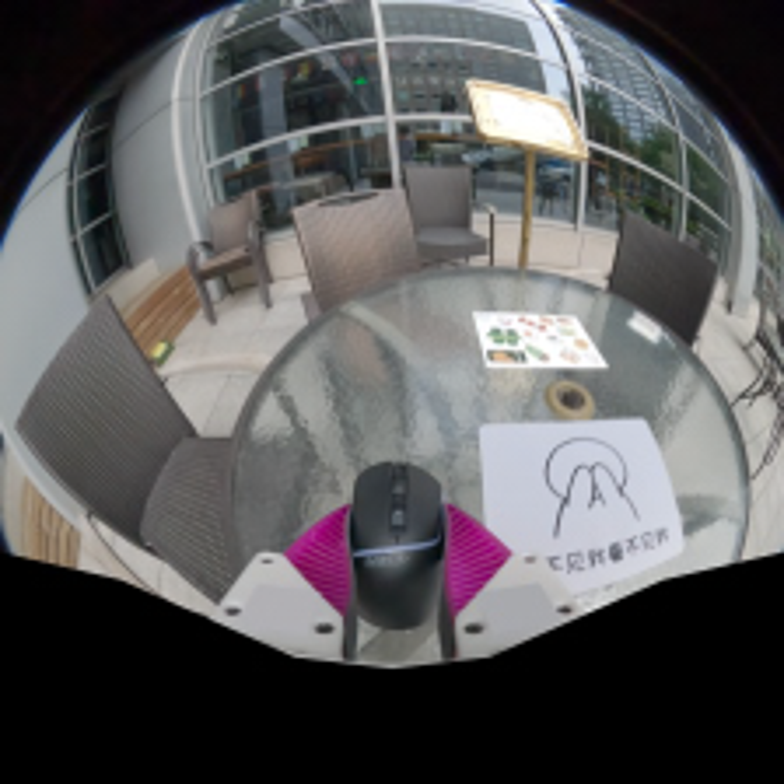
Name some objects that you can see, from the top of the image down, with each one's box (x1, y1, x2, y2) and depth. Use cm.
brown wicker chair: [294, 189, 420, 318], 115.4 cm
brown wicker chair: [186, 192, 273, 322], 222.2 cm
wooden bench: [122, 266, 200, 357], 215.2 cm
white sticker sheet: [472, 312, 609, 371], 48.6 cm
white mouse pad: [480, 420, 682, 595], 26.9 cm

